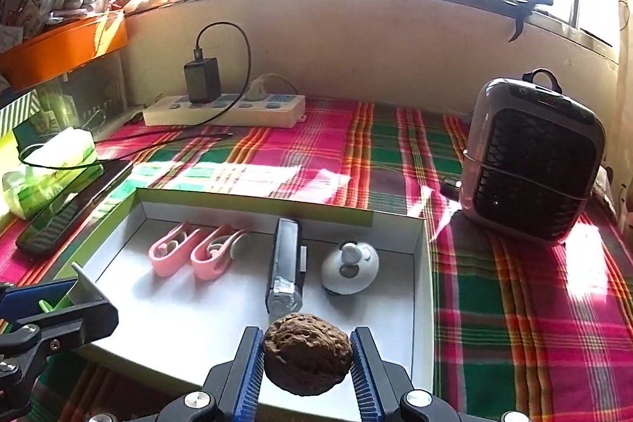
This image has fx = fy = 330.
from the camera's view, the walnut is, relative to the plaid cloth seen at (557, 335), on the left.
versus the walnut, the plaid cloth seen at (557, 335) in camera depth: farther
